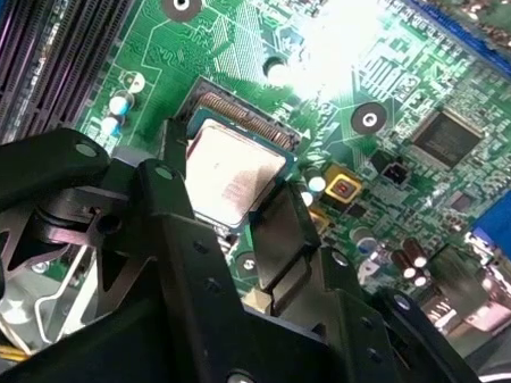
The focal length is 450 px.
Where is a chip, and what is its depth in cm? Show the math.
Pixel: (445, 138)
Edges: (431, 159), (459, 119)
Size in pixels = sqrt((459 - 431)^2 + (159 - 119)^2) = 49 px
Real size ≈ 1.6 cm
Distance = focal length * real size / size in pixels = 450 * 1.6 / 49 = 14.7 cm
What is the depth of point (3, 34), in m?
0.133
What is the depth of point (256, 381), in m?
0.066
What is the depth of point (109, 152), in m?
0.162
